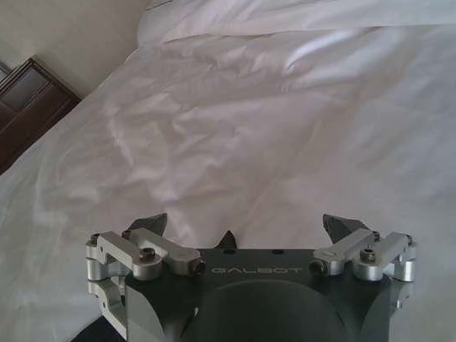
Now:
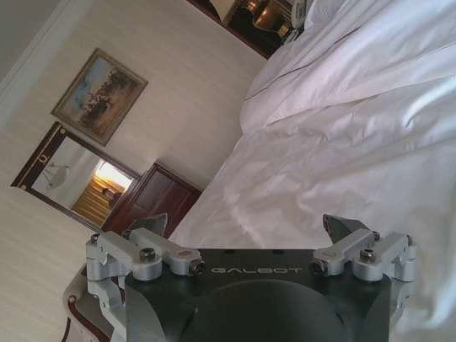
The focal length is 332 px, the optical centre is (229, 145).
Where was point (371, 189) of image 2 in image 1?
[242, 120]
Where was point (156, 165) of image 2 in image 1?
[32, 61]
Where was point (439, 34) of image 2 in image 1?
out of view
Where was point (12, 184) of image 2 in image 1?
out of view
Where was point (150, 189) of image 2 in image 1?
[21, 87]
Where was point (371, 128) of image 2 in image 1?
[258, 64]
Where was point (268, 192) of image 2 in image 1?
[148, 109]
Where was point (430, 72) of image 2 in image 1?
[319, 22]
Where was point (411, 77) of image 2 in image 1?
[303, 23]
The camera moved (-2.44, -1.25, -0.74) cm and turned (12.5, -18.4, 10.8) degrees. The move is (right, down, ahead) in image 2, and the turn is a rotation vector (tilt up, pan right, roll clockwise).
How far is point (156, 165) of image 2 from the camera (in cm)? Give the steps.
Same point in image 1: (32, 61)
Lens distortion: small
Corrected for the turn = (32, 61) rotated by (-12.5, 18.4, -10.8) degrees = (155, 164)
Disparity in x = 155 - 156 = -1 px, too small to triangulate
Depth ~ 298.3 cm
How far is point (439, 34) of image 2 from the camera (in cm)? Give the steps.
Same point in image 1: out of view, so can't triangulate
Depth ~ 43.6 cm
